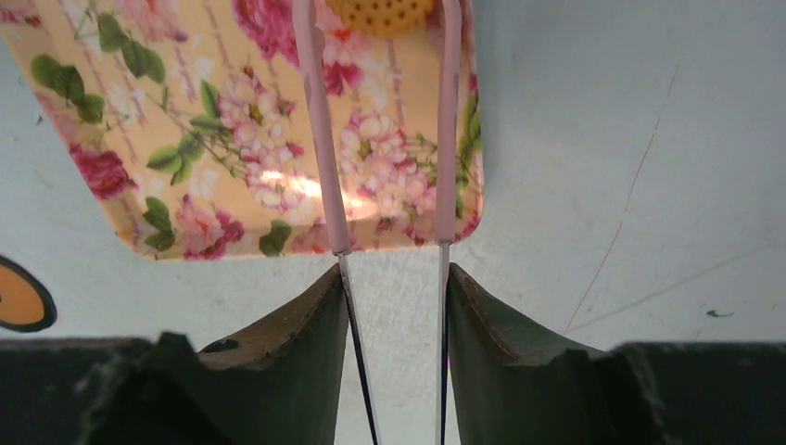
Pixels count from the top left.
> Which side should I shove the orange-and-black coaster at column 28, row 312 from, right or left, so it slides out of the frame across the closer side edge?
right
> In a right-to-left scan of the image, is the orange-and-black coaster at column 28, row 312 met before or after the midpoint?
after
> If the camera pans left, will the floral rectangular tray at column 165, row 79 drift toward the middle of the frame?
yes
